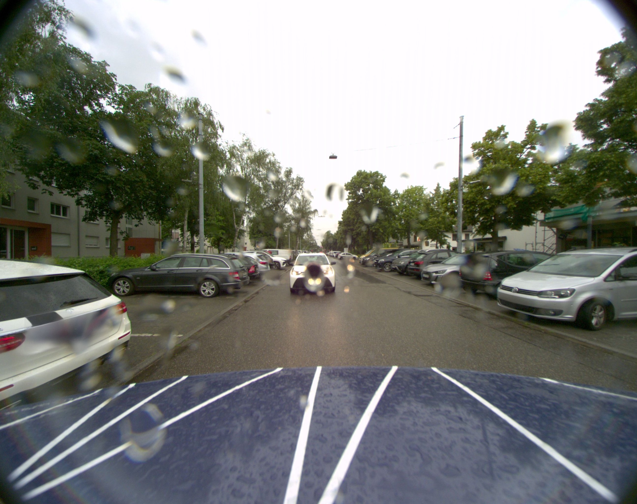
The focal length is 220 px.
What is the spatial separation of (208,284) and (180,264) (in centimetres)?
232

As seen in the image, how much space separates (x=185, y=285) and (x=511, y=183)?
2005 centimetres

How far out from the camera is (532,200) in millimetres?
16362

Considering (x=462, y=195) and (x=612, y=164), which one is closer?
(x=612, y=164)

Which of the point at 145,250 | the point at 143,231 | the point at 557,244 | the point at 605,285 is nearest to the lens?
the point at 605,285

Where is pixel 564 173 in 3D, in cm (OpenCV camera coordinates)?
(1205, -399, 1099)

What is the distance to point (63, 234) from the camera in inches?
821

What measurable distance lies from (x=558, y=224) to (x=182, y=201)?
29394 mm

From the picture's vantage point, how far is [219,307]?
22.6 ft

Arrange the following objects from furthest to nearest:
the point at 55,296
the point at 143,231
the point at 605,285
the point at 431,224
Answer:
the point at 143,231 → the point at 431,224 → the point at 605,285 → the point at 55,296

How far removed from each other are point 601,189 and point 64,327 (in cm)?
1643

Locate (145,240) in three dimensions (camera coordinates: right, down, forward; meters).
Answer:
(-24.04, -1.89, 30.78)

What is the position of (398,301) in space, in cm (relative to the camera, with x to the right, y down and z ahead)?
(274, 162, 777)

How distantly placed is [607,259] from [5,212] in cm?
3100

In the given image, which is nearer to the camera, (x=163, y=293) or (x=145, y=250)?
(x=163, y=293)

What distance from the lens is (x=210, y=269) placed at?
7.53 m

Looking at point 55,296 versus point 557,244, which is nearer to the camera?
point 55,296

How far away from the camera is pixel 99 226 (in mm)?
25443

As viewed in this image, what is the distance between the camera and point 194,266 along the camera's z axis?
7519 millimetres

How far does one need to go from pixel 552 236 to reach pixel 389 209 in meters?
17.2

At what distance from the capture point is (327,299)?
784 cm

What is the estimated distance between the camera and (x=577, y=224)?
55.5 feet

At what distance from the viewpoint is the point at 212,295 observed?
744 cm
